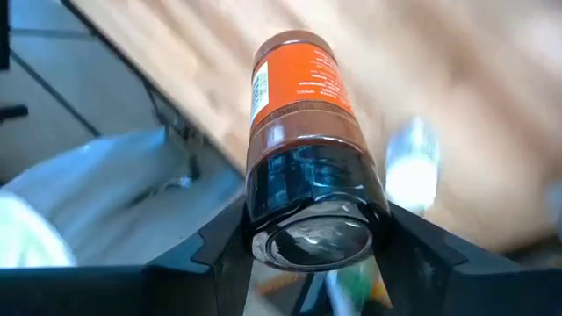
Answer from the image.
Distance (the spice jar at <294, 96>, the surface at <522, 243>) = 0.41 metres
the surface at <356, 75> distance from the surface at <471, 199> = 0.21 metres
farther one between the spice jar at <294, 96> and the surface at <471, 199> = the surface at <471, 199>
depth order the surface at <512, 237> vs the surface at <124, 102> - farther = the surface at <124, 102>
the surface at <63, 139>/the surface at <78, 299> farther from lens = the surface at <63, 139>
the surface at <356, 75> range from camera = 0.34 metres
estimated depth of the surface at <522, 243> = 0.36 metres
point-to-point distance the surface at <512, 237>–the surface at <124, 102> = 1.91 metres
